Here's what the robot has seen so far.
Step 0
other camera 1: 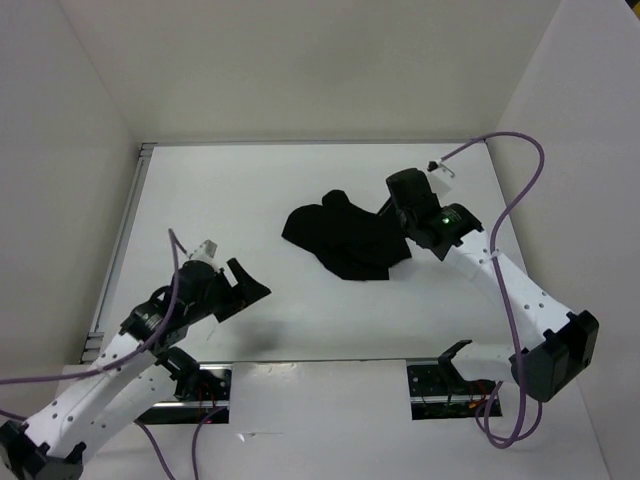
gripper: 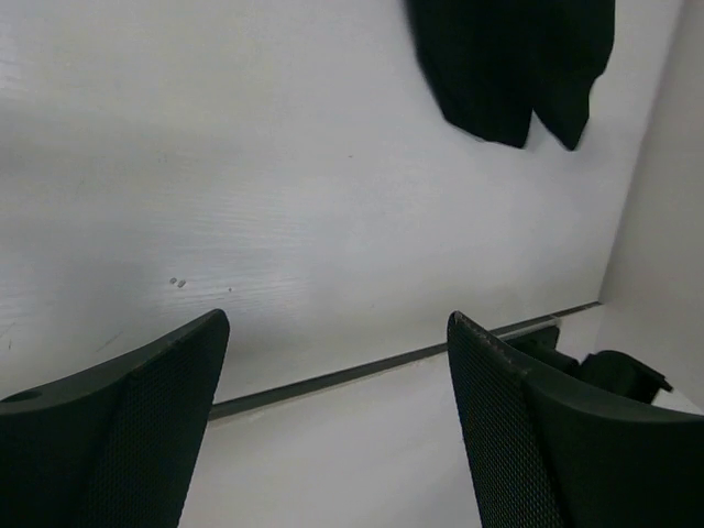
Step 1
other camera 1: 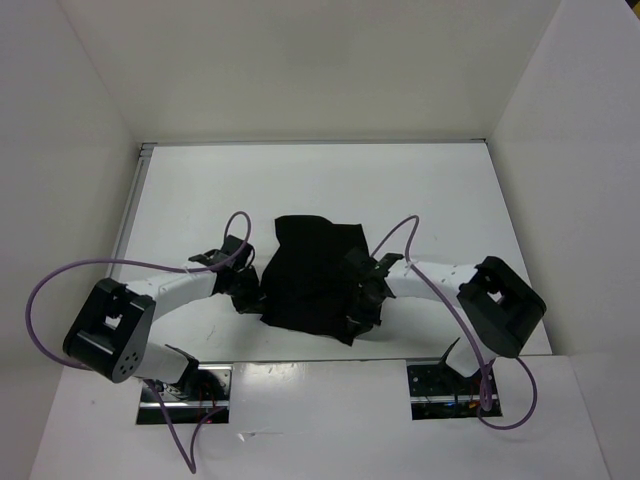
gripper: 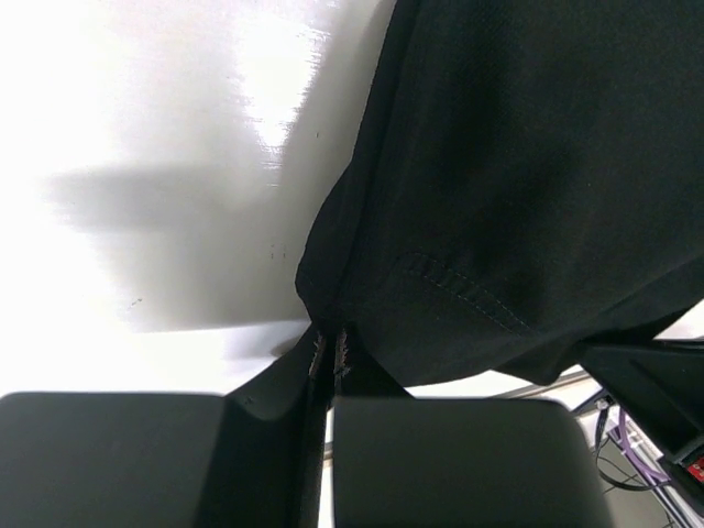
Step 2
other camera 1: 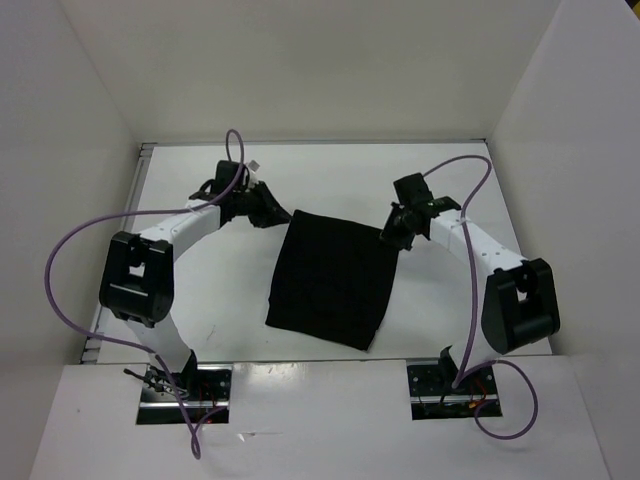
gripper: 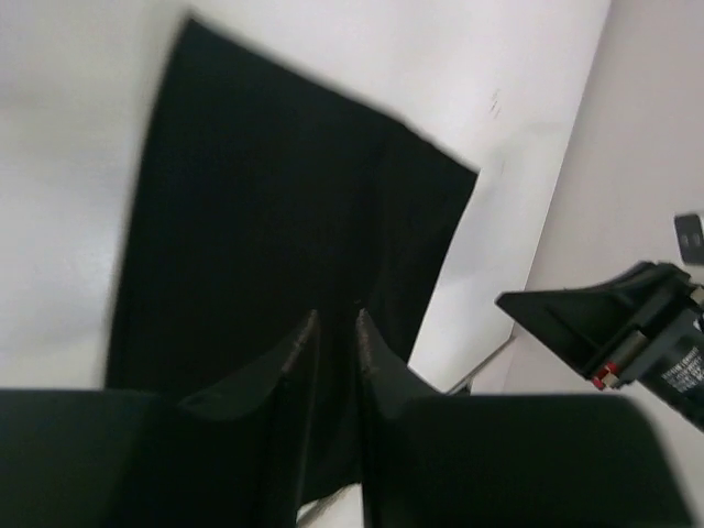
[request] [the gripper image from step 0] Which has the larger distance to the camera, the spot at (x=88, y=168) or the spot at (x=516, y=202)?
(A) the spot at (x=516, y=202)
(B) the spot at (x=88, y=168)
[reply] A
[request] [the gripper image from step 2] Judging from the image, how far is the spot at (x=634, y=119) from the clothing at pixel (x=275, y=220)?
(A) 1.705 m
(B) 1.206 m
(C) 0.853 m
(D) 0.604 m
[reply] D
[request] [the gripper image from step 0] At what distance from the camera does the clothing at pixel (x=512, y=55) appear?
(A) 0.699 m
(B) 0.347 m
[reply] B
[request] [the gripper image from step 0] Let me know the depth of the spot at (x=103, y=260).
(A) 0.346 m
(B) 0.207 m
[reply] B
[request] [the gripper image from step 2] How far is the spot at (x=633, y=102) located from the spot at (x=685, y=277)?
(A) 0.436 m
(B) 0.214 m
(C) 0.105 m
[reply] A
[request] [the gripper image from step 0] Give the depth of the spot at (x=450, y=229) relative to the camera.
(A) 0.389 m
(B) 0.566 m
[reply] A
